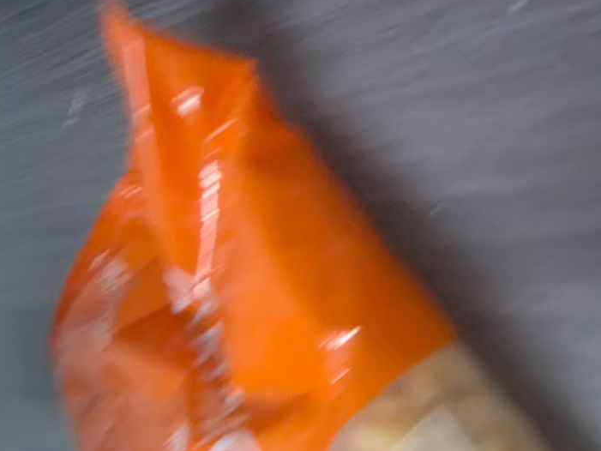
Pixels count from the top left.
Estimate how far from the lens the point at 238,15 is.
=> approximately 247 mm
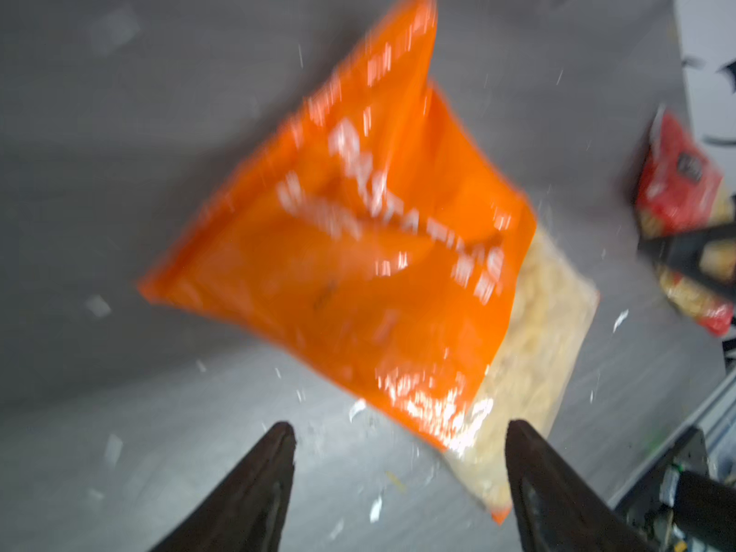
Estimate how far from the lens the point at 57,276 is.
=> approximately 142 mm
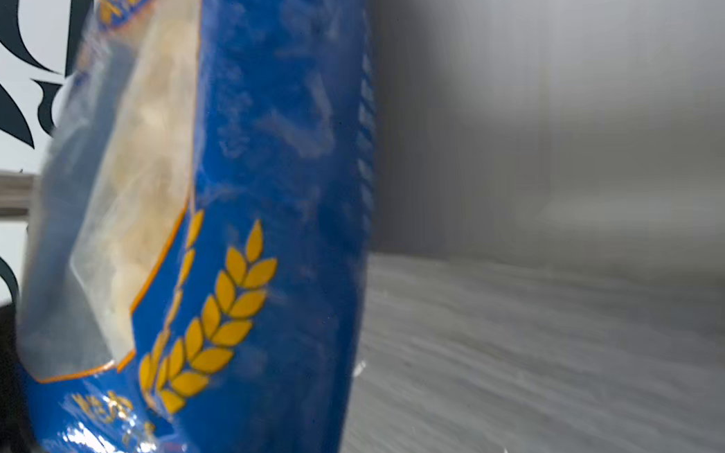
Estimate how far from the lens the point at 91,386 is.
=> approximately 110 mm
